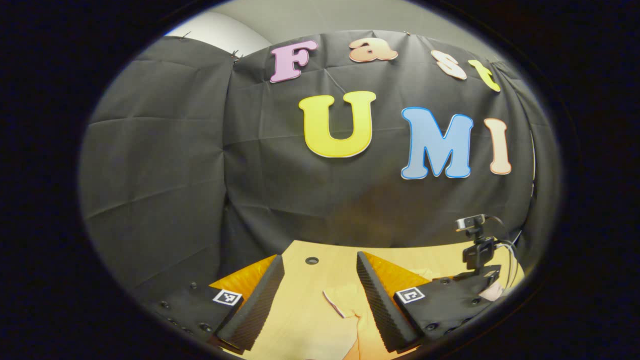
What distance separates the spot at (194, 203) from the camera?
0.66 m.
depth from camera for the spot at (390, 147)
0.62 m.
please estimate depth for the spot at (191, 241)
0.58 m.
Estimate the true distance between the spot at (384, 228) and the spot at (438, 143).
0.50 m.
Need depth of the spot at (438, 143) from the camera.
0.55 m.
